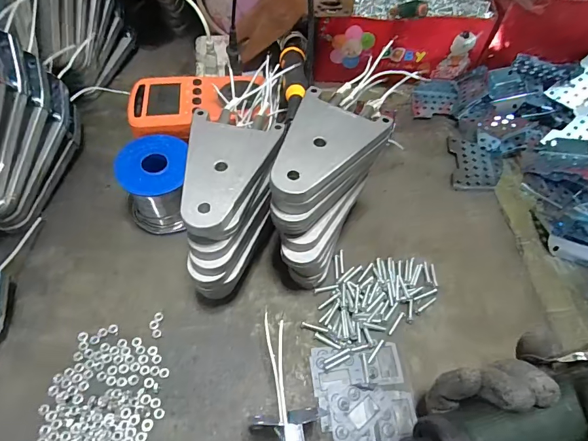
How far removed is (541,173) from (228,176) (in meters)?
0.342

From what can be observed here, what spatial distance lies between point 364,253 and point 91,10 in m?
0.368

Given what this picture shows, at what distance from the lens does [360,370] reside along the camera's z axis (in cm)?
28.9

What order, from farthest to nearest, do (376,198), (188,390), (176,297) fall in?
(376,198)
(176,297)
(188,390)

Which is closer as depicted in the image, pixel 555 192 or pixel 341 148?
pixel 341 148

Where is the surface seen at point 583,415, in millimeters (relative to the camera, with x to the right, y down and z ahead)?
(165, 111, 218)

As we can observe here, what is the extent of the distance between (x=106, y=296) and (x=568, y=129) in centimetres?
50.7

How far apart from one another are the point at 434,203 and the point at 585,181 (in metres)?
0.163

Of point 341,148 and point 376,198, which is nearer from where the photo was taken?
point 341,148

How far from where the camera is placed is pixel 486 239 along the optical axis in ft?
1.200

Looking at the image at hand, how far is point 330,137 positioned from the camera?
26.6cm

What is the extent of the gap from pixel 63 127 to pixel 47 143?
0.075 ft

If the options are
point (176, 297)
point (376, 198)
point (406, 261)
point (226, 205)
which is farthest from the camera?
point (376, 198)

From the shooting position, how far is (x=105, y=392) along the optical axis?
26.8 centimetres

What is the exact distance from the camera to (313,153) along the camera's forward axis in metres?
0.257

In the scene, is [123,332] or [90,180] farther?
[90,180]

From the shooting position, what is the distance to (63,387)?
26.8 centimetres

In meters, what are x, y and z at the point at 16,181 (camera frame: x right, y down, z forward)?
(-0.226, -0.032, 0.312)

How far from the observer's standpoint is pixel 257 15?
0.430 metres

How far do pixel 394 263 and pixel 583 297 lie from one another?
170mm

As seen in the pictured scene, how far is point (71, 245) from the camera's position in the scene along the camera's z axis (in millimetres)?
334

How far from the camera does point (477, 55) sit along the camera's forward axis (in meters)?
0.466

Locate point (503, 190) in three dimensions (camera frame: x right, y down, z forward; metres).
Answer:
(0.219, -0.032, 0.400)
